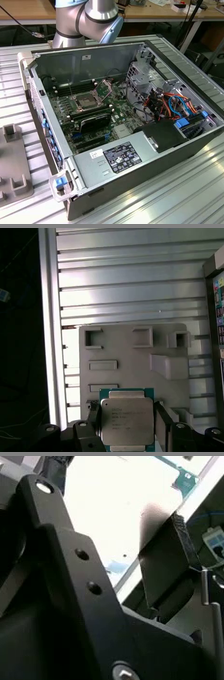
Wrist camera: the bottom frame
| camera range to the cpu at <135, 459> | 0.137 metres |
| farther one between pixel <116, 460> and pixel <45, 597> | Pixel <116, 460> |
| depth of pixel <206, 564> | 1.482 metres |
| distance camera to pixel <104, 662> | 0.068 metres |
